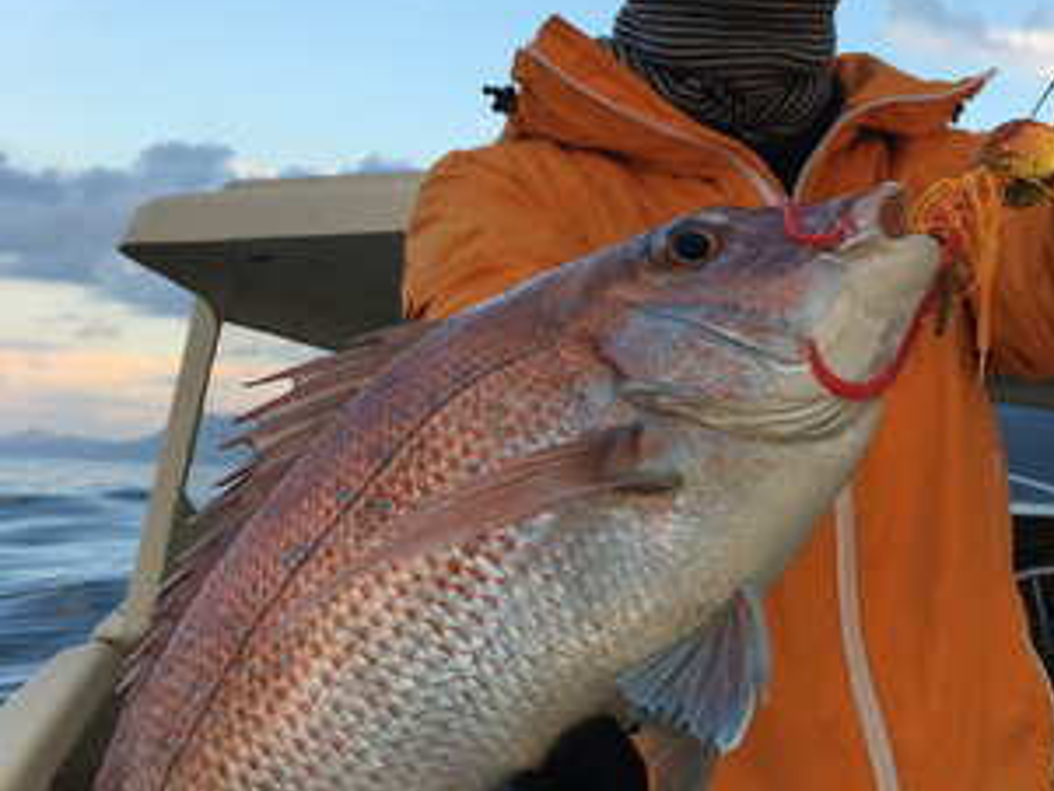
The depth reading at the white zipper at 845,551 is 98.6 cm.
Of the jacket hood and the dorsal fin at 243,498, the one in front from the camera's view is the dorsal fin.
